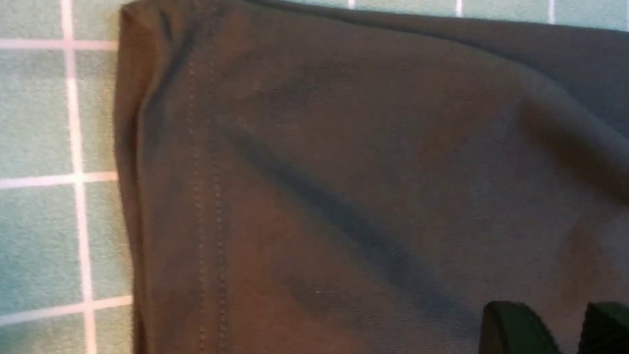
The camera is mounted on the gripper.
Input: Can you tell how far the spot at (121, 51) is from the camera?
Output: ~0.187 m.
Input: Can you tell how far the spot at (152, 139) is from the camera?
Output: ~0.191 m.
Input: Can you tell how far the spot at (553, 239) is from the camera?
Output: ~0.263 m.
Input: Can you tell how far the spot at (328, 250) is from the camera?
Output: ~0.217 m.
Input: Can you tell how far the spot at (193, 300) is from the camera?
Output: ~0.197 m.
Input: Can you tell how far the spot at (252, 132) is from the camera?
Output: ~0.205 m.
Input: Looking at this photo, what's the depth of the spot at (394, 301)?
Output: ~0.229 m.
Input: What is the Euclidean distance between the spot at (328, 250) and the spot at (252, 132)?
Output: ~0.050 m.
